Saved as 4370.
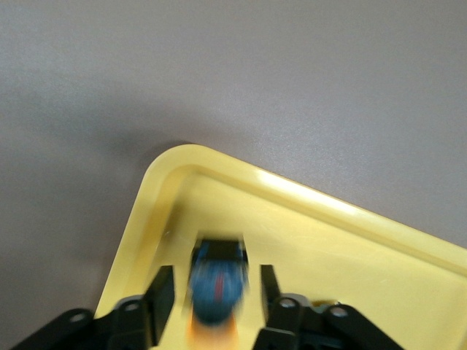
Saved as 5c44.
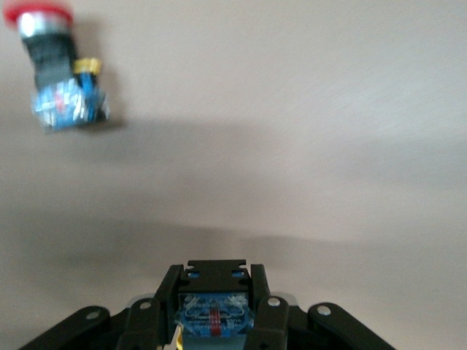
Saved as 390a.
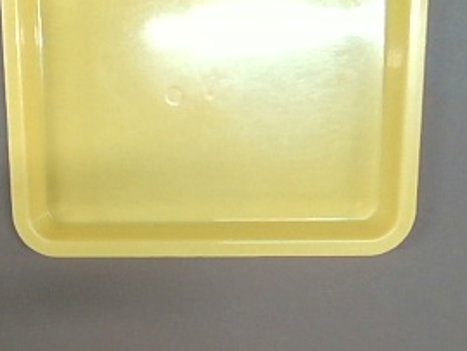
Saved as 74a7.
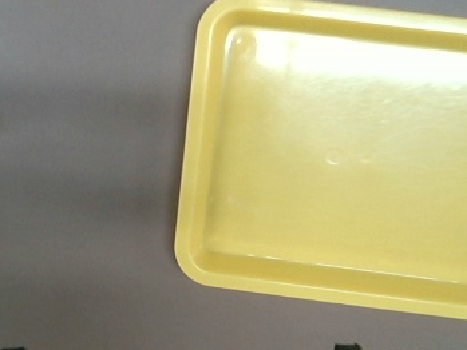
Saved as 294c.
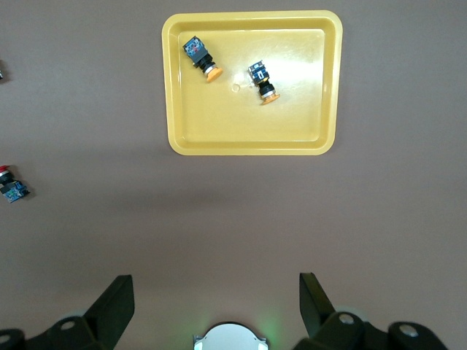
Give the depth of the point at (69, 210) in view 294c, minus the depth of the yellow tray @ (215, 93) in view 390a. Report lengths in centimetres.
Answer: 8.5 centimeters.
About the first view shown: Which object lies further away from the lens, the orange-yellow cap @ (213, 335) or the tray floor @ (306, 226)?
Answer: The tray floor.
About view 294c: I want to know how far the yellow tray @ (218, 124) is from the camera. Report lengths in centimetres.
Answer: 58.6 centimeters.
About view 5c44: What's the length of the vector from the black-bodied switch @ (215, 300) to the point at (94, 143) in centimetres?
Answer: 15.1 centimeters.
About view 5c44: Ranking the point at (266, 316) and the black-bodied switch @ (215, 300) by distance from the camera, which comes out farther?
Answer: The black-bodied switch @ (215, 300).
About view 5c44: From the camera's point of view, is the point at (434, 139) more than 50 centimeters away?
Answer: No.
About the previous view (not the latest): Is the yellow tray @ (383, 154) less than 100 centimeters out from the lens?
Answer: Yes.
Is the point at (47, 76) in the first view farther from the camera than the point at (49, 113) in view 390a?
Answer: No.
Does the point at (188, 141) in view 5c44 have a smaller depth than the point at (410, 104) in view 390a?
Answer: Yes.
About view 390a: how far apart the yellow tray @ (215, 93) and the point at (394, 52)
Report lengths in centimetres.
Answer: 14.7 centimeters.
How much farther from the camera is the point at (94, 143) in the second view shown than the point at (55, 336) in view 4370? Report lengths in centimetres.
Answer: 11.7 centimeters.
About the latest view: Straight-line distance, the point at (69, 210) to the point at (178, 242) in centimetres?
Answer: 26.3 centimeters.
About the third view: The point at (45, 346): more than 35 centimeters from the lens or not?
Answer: Yes.
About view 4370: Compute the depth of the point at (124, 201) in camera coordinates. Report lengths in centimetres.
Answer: 23.2 centimeters.
